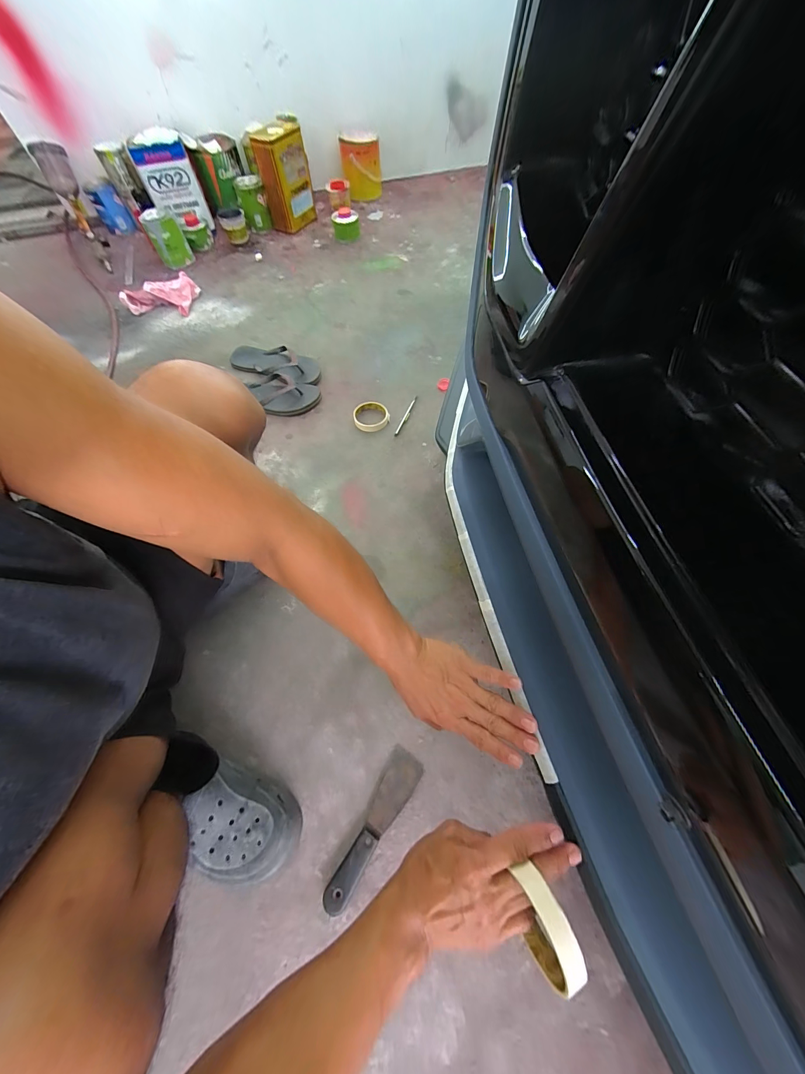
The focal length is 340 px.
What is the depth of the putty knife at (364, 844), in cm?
48.2
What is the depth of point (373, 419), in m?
0.84
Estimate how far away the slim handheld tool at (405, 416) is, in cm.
85.4
